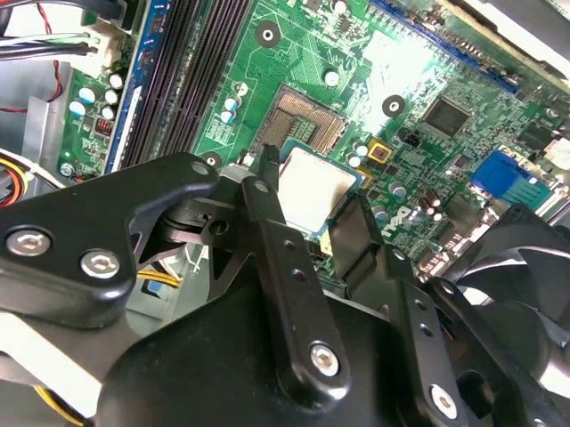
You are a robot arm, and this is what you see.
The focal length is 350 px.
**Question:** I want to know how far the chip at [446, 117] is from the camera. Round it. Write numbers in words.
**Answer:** Nineteen centimetres.

